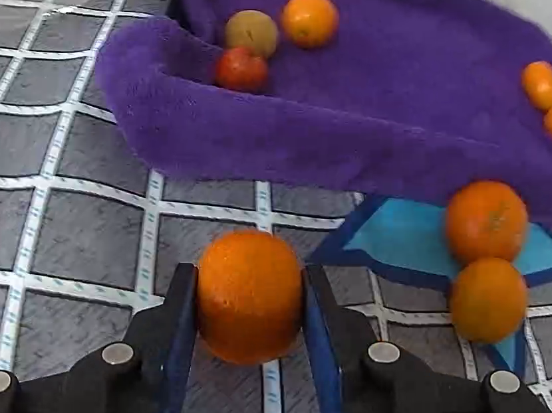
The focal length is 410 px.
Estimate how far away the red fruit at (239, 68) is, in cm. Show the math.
Real size ~ 2.3 cm
Opposite edges: (216, 63), (267, 76)
Apparent size = sqrt((267 - 216)**2 + (76 - 63)**2) = 53 px
Depth = focal length * real size / apparent size = 410 * 2.3 / 53 = 17.8 cm
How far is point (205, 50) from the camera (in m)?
0.176
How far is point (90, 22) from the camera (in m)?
0.203
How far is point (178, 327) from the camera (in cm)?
8.7
